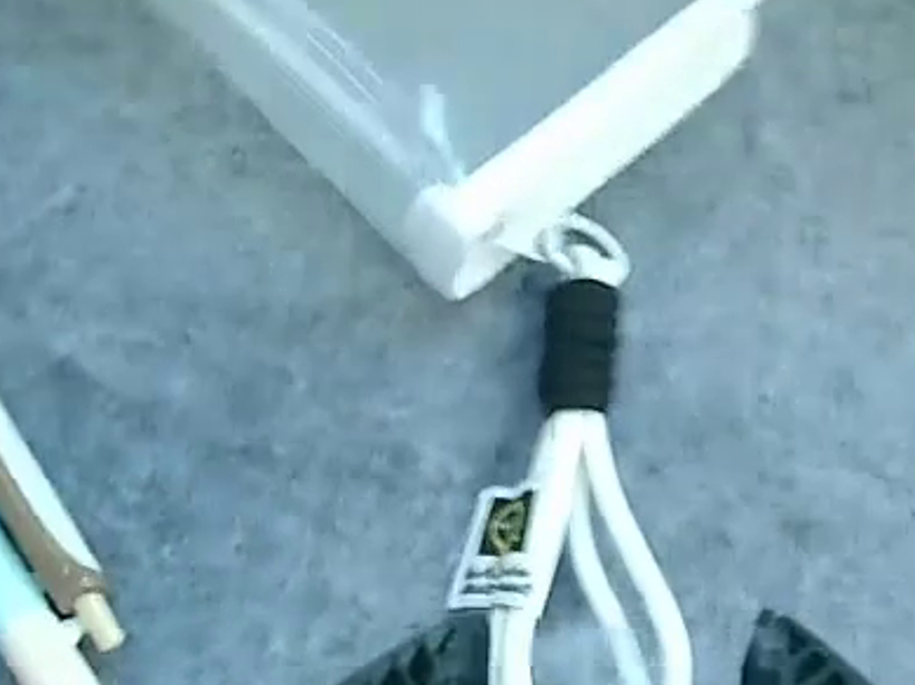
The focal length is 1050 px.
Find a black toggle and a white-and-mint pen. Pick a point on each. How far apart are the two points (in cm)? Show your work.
Black toggle: pixel (575, 376), depth ≈ 22.4 cm
White-and-mint pen: pixel (41, 646), depth ≈ 20.6 cm
Offset across the image ≈ 11.7 cm
Depth offset = 22.4 - 20.6 = 1.8 cm
Total distance = √(offset across the image² + depth offset²) = √(11.7² + 1.8²) = 11.8 cm
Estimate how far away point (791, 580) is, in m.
0.237
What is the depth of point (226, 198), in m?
0.242
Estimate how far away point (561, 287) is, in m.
0.233
